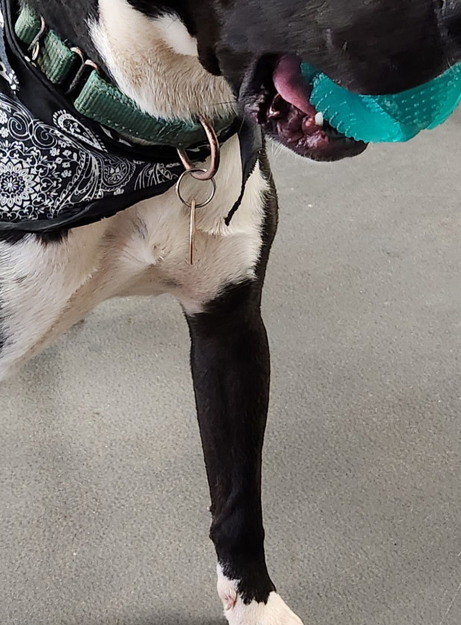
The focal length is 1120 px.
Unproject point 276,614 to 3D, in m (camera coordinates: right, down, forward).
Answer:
(0.06, 0.37, 1.43)

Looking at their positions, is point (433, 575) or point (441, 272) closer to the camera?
point (433, 575)

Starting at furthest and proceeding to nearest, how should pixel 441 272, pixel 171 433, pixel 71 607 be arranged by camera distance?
pixel 441 272 > pixel 171 433 > pixel 71 607

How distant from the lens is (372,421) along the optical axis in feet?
5.90

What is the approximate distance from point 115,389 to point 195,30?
1023mm

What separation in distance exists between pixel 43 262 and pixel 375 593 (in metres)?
0.70

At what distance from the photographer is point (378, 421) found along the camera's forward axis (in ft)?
5.90

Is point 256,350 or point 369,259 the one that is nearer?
point 256,350

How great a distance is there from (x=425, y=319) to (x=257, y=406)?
0.73m

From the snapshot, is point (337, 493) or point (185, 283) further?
point (337, 493)

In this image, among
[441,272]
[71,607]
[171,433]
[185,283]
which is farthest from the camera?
[441,272]

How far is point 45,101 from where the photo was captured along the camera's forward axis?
1.06 metres

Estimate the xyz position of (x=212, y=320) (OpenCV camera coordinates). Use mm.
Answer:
(-20, 8, 1286)

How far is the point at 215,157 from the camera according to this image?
1.10m

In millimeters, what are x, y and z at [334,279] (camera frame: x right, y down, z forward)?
(194, -63, 2119)

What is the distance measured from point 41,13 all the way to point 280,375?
992mm

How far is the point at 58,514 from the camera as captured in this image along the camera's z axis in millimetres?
1644

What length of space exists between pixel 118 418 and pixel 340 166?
954 millimetres

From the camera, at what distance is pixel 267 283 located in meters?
2.11

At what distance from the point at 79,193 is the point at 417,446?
33.9 inches

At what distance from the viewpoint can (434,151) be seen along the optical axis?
2.54 m

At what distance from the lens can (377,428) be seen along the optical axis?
1.78 m

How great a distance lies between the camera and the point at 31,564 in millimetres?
1568
